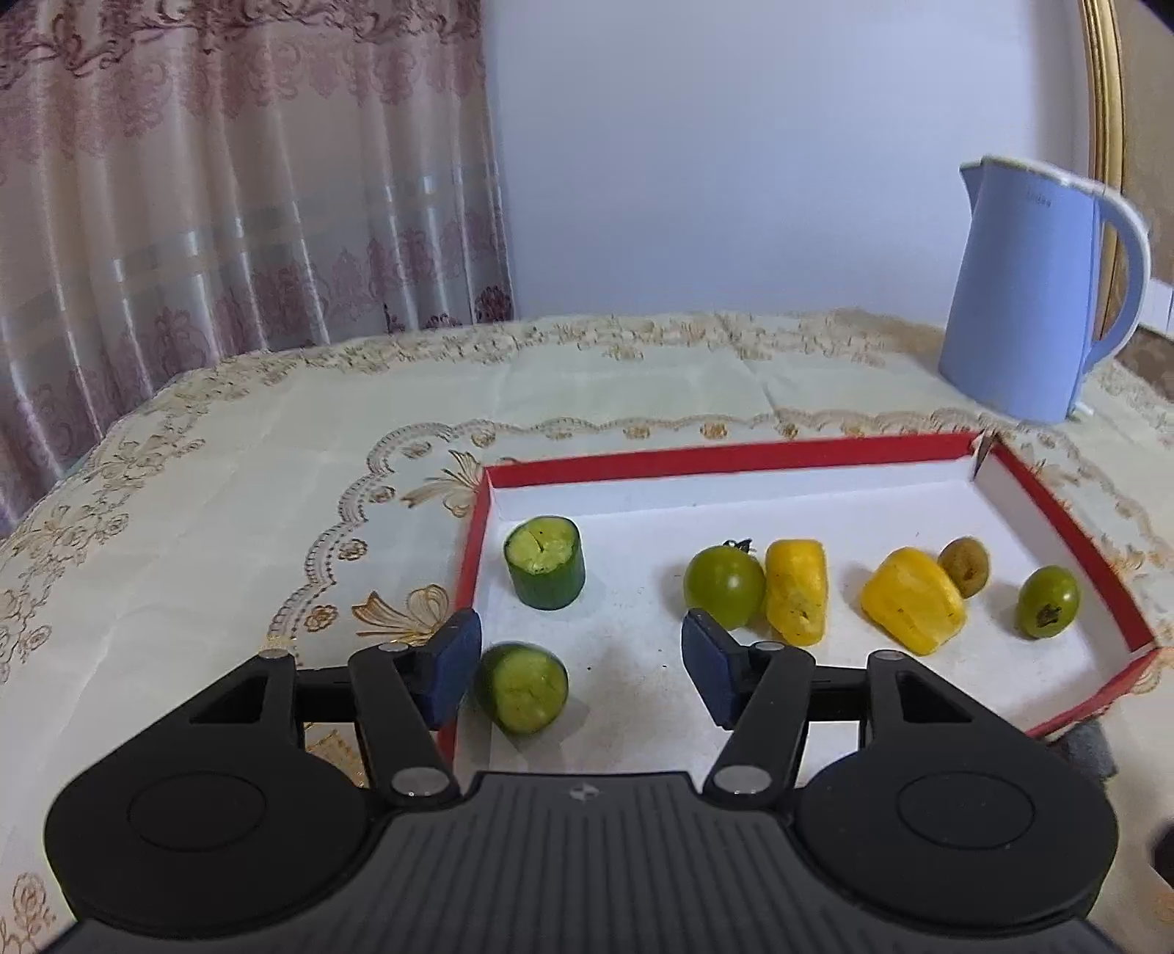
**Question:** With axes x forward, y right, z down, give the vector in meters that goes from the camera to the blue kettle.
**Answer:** (0.354, 0.382, -0.121)

